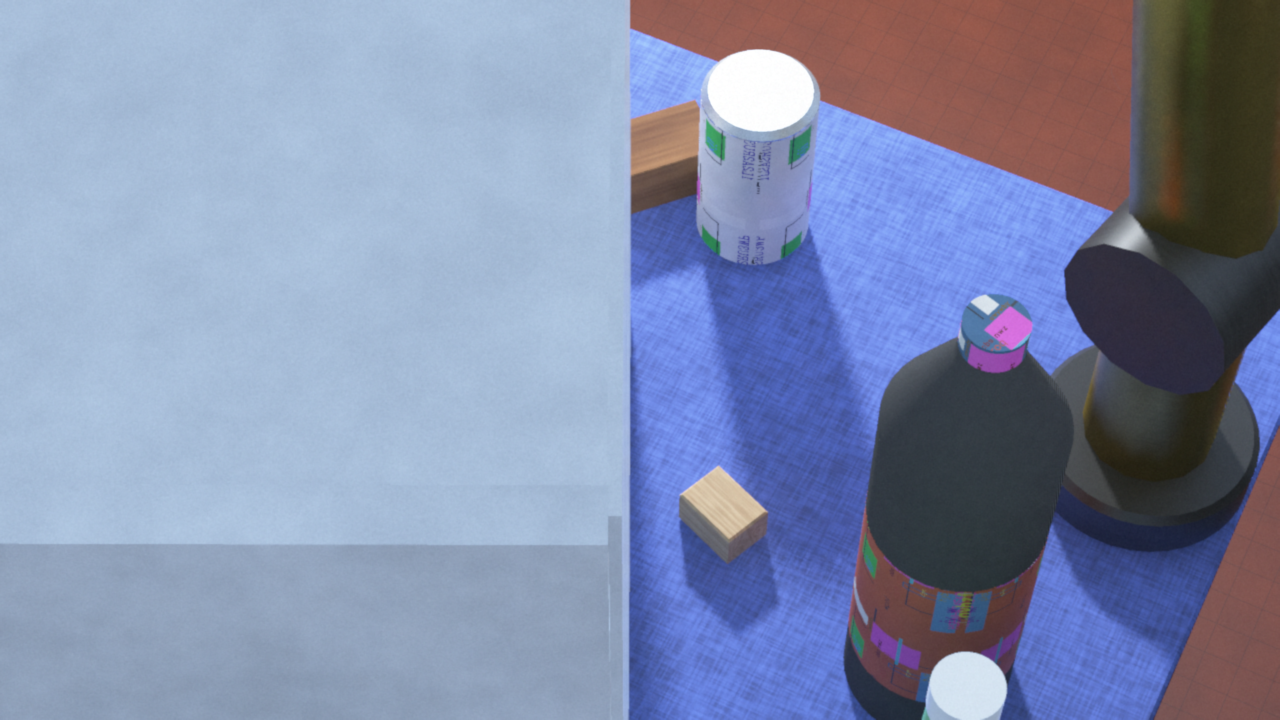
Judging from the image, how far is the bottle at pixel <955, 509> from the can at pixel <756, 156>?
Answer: Estimated: 0.33 metres.
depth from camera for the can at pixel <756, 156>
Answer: Looks like 1.39 metres.
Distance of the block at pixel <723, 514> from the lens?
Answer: The camera is 1.36 metres from the block at pixel <723, 514>.
